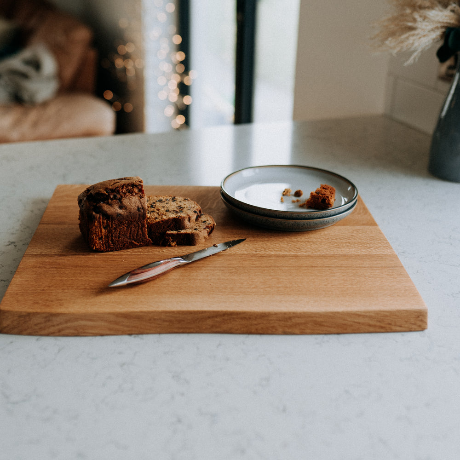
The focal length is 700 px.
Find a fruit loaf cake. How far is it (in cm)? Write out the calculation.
Pixel: (138, 216)
Edges: (79, 210), (215, 226)
Size in the image = sqrt((215 - 79)**2 + (226 - 210)**2) = 137 px
True size ~ 18.1 cm
Distance from the camera = focal length * true size / size in the image = 700 * 18.1 / 137 = 92.5 cm
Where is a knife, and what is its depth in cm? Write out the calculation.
Pixel: (169, 264)
Edges: (108, 285), (244, 238)
Size in the image = sqrt((244 - 108)**2 + (285 - 238)**2) = 144 px
True size ~ 17.9 cm
Distance from the camera = focal length * true size / size in the image = 700 * 17.9 / 144 = 87.0 cm
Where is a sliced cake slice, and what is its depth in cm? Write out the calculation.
Pixel: (188, 233)
Edges: (154, 244), (215, 224)
Size in the image = sqrt((215 - 154)**2 + (244 - 224)**2) = 64 px
True size ~ 8.7 cm
Distance from the camera = focal length * true size / size in the image = 700 * 8.7 / 64 = 95.2 cm
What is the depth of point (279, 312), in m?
0.823
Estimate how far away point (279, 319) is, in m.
0.825
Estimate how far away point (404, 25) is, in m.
1.179
